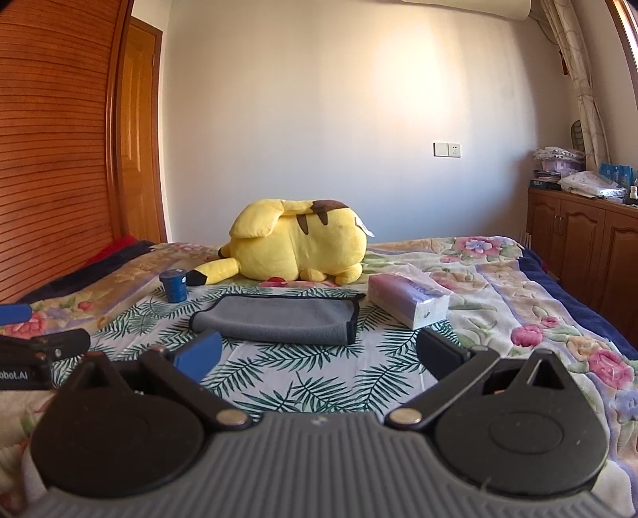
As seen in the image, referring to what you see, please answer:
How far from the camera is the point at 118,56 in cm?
73.0

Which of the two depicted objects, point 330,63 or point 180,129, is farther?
point 180,129

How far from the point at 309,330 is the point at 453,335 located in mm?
246

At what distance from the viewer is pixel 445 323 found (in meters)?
0.505

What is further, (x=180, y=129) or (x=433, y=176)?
(x=180, y=129)

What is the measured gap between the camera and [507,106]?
1.398m

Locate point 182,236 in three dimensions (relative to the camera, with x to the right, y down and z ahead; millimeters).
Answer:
(-1018, -185, 2004)

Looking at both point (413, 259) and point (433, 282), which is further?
point (413, 259)

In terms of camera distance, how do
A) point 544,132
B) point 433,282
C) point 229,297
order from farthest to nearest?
point 544,132 → point 229,297 → point 433,282

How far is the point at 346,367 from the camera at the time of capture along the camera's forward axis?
0.399 meters

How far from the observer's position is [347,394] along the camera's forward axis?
34.5 cm

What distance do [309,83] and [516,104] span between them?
1.338 meters

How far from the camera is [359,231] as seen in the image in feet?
2.530

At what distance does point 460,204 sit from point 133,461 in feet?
6.155

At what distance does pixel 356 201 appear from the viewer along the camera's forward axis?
1.751 meters

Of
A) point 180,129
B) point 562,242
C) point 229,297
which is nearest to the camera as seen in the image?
point 229,297

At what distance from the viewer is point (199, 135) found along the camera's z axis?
1.758 m

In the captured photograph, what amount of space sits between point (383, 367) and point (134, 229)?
1.799 metres

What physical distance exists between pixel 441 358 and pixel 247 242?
71.5 centimetres

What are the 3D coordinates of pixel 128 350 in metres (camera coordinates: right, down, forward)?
(-0.335, 0.154, 0.416)

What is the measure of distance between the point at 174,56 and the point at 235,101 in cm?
71.2

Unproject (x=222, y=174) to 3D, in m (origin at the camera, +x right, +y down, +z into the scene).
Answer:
(-0.654, -0.578, 1.823)

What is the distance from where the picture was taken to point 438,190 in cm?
164.7
